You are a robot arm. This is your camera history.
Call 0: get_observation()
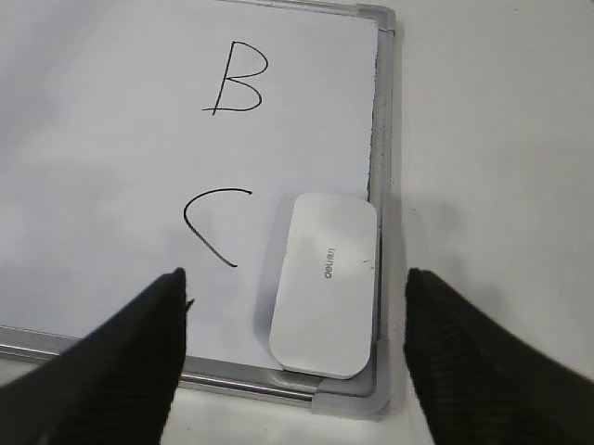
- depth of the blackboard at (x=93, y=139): 0.396 m
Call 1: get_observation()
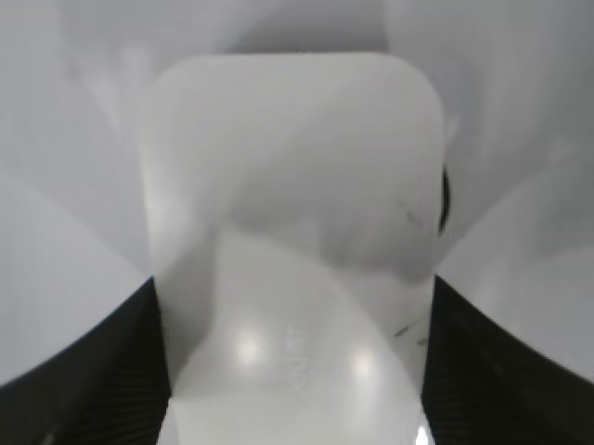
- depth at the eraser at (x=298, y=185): 0.092 m
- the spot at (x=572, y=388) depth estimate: 0.070 m
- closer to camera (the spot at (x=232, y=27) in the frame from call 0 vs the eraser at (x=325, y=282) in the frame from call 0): the eraser at (x=325, y=282) in the frame from call 0
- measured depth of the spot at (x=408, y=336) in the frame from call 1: 0.105 m
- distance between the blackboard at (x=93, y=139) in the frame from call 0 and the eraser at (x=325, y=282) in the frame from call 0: 0.246 m
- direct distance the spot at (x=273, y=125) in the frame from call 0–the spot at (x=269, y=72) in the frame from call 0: 0.076 m
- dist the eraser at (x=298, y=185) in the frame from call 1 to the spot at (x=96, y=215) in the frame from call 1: 0.064 m
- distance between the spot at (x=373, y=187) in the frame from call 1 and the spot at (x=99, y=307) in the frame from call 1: 0.092 m
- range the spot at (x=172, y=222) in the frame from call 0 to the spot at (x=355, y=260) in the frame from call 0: 0.145 m
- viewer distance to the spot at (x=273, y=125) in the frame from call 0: 0.417 m
